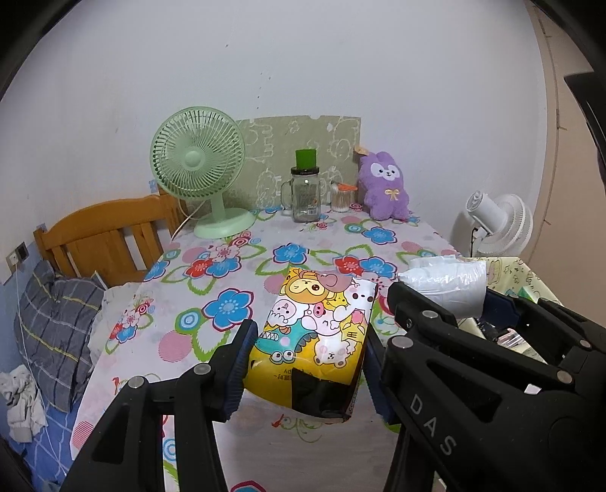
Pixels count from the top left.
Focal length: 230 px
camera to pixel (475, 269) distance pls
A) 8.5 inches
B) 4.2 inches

B)

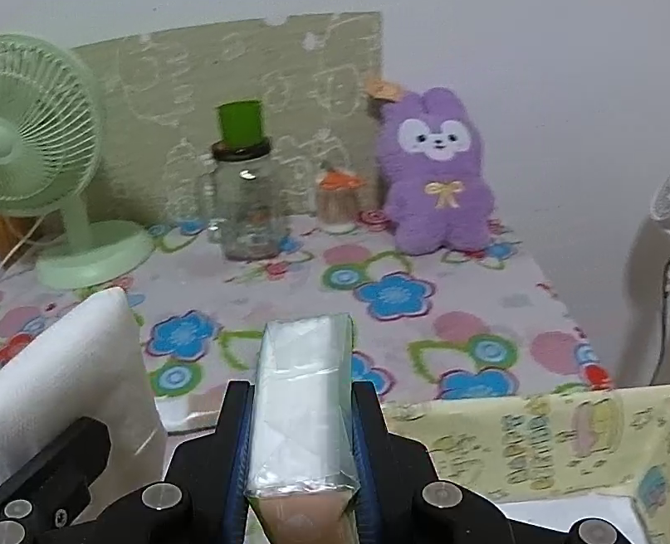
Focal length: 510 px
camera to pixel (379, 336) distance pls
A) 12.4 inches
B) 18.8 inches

B)

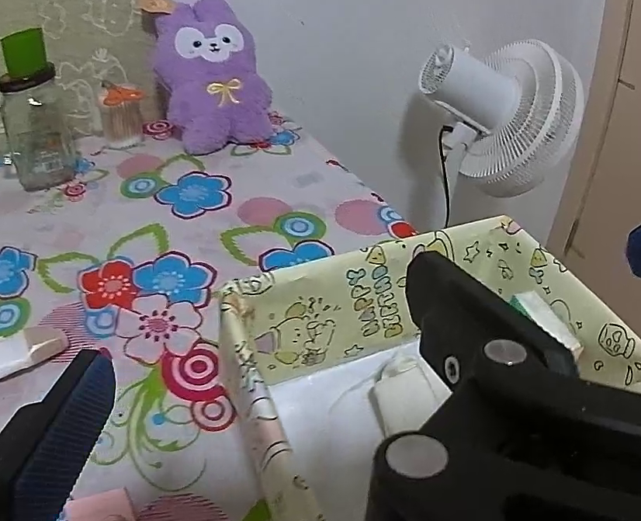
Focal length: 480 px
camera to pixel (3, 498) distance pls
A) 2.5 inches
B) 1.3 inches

A)

